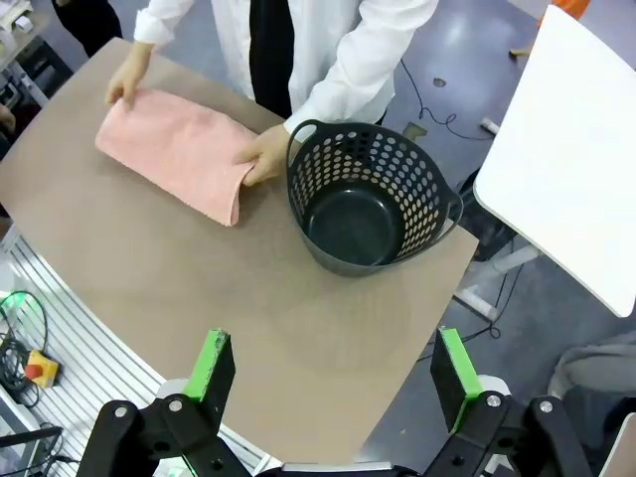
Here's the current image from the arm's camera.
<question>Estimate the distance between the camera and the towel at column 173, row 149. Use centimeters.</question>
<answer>About 68.3cm</answer>
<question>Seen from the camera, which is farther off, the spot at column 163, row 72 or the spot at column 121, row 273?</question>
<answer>The spot at column 163, row 72</answer>
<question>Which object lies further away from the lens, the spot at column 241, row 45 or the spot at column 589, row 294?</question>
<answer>The spot at column 589, row 294</answer>
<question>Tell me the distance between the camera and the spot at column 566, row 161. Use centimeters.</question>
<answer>About 81.6cm</answer>
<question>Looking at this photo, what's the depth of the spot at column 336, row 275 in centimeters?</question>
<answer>About 69.2cm</answer>
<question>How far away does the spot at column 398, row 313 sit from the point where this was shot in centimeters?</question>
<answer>About 67.7cm</answer>
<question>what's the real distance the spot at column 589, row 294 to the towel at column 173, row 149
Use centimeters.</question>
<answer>About 214.2cm</answer>
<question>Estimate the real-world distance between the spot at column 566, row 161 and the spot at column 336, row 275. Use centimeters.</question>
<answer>About 72.9cm</answer>
